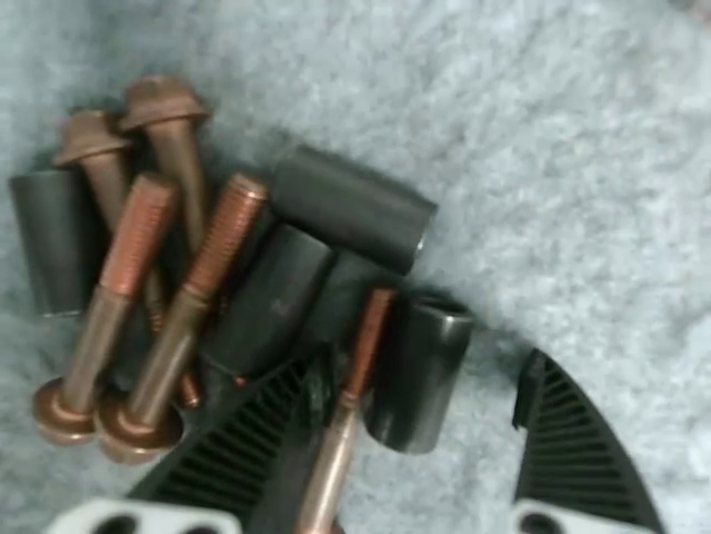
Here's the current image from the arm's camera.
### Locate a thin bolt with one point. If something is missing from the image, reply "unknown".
(353, 389)

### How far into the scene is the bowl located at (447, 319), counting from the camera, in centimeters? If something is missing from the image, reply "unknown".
unknown

